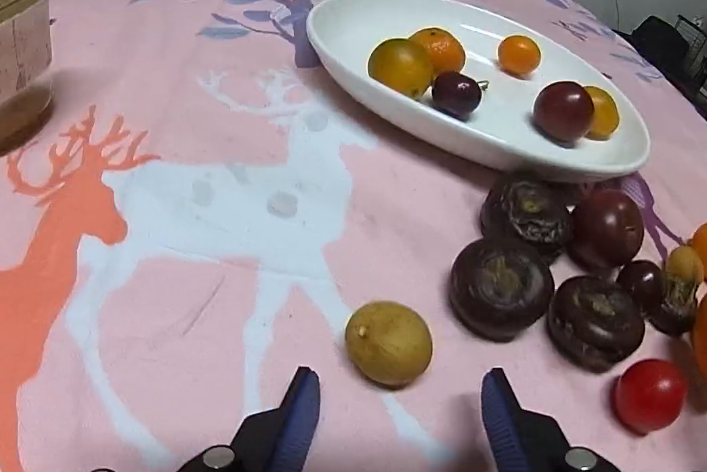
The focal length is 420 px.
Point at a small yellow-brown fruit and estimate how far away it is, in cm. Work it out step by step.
Position in the image: (389, 343)
Endpoints: (356, 310), (421, 374)
Span in the image = √((421 - 356)² + (374 - 310)²) = 91 px
Actual span ≈ 2.8 cm
Depth = focal length × actual span / span in the image = 420 × 2.8 / 91 = 12.9 cm
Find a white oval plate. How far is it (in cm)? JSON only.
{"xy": [347, 24], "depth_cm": 27.1}
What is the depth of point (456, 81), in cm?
22.2
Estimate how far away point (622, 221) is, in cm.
17.4
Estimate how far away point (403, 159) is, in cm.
20.7
